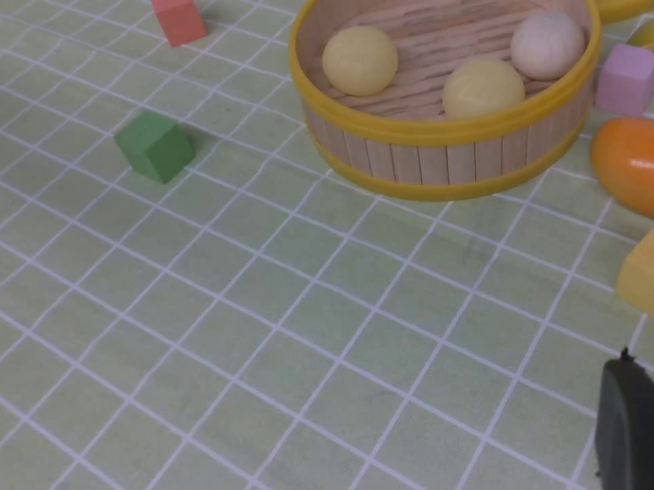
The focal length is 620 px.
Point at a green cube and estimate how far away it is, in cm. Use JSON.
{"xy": [152, 141], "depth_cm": 44.6}
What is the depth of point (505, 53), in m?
0.474
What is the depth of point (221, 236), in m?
0.432
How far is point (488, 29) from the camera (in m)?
0.495
